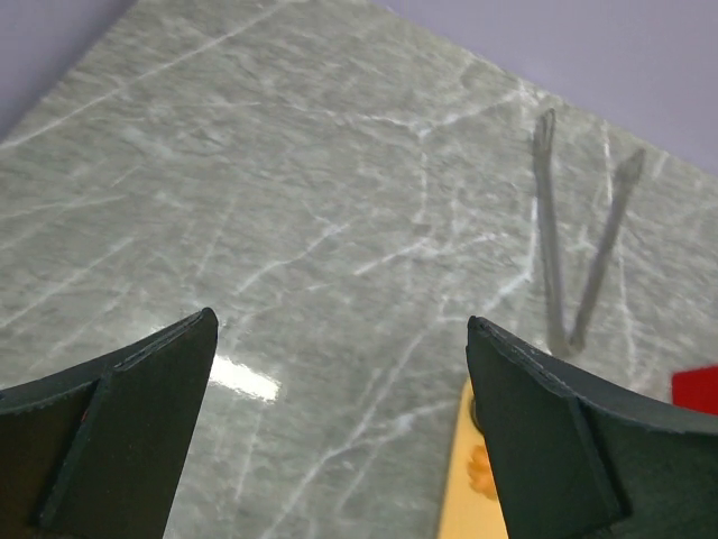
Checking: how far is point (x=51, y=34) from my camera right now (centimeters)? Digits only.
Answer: 38
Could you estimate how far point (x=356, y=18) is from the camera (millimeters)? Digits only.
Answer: 506
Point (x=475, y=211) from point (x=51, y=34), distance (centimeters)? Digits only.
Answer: 42
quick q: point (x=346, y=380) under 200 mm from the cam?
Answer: No.
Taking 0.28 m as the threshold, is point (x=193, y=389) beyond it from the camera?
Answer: No.
